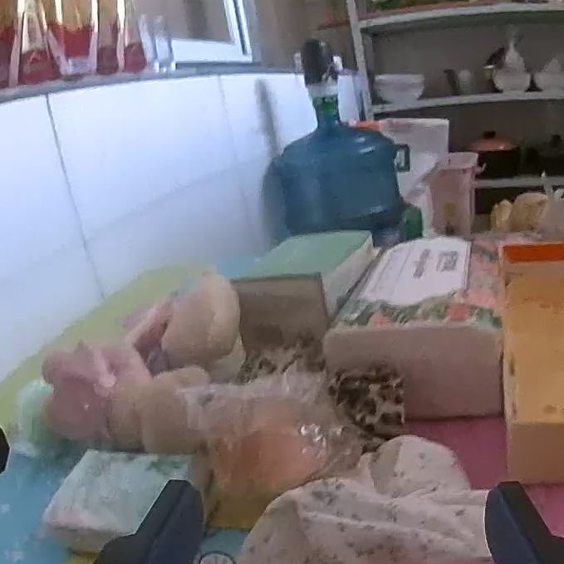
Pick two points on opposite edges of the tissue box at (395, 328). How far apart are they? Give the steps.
Physical size: about 7.9 cm
Endpoints: (331, 328), (501, 328)
Size in the image = 501 - 331 = 170 px
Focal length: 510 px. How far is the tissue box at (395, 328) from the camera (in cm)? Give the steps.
Distance from the camera = focal length * physical size / size in the image = 510 * 7.9 / 170 = 23.7 cm
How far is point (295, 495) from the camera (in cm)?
15.3
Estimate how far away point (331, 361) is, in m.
0.251
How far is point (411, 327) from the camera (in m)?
0.232
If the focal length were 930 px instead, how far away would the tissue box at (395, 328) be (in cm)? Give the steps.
Distance from the camera = focal length * physical size / size in the image = 930 * 7.9 / 170 = 43.2 cm
